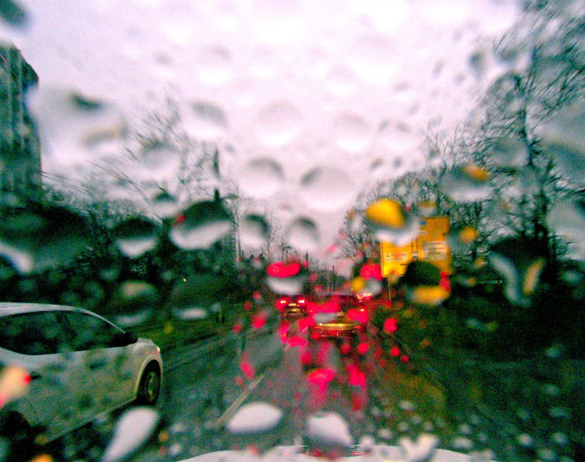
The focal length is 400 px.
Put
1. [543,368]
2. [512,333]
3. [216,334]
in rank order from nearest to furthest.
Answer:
[543,368], [512,333], [216,334]

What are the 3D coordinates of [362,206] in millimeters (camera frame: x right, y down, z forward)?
(3673, -1183, 20958)

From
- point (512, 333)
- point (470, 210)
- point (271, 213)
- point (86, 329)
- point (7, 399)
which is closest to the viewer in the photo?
point (7, 399)

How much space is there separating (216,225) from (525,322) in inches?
557

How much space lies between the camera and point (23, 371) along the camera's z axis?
132 inches

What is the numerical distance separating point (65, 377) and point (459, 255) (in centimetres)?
1906

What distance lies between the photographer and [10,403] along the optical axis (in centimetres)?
317

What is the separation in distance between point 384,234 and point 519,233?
6463 millimetres

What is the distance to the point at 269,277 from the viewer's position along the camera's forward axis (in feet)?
113

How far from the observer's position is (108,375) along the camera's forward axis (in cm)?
449

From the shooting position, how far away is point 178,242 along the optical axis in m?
36.7

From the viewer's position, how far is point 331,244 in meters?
21.1

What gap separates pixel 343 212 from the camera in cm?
2107

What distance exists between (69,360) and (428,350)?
8.28m

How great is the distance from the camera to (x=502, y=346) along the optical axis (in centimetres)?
926

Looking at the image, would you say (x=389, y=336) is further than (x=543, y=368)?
Yes

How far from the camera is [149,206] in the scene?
47.1 feet

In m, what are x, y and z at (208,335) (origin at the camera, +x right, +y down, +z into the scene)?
(-3.11, 3.85, 14.82)

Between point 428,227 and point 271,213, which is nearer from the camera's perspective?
point 428,227

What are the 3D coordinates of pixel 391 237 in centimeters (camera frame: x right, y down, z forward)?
(521, 36, 2064)

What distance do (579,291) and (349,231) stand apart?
19.4 meters

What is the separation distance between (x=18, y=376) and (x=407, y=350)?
28.4 feet

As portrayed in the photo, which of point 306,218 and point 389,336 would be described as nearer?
point 389,336
